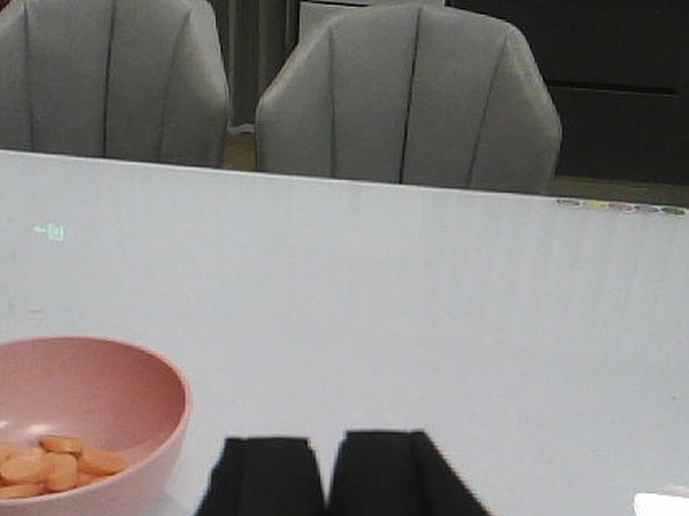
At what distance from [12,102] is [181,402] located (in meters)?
1.137

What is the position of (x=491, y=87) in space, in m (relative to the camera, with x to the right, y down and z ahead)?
(0.233, -0.271, 1.283)

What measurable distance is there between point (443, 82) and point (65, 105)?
2.150ft

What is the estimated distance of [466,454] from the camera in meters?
0.443

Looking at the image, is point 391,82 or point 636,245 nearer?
point 636,245

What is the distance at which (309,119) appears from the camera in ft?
4.211

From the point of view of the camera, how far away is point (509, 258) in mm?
725

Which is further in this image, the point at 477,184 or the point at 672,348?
the point at 477,184

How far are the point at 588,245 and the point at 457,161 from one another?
1.854 ft

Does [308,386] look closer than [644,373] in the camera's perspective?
Yes

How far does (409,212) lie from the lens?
820mm

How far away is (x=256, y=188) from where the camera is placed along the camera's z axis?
86.5 centimetres

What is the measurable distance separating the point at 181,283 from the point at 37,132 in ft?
2.926

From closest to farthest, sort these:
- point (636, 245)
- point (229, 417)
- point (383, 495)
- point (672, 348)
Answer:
point (383, 495) → point (229, 417) → point (672, 348) → point (636, 245)

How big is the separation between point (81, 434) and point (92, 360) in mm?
39

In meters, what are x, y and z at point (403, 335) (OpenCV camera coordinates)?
(0.042, 0.056, 0.571)

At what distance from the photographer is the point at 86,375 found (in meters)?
0.415

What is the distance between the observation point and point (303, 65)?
1276 mm

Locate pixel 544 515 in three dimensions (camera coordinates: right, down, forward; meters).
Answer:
(0.100, 0.129, 0.402)

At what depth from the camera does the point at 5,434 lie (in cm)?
39.4

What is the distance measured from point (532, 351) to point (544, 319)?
0.059 metres

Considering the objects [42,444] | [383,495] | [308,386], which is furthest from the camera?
[308,386]

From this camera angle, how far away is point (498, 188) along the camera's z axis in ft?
4.164
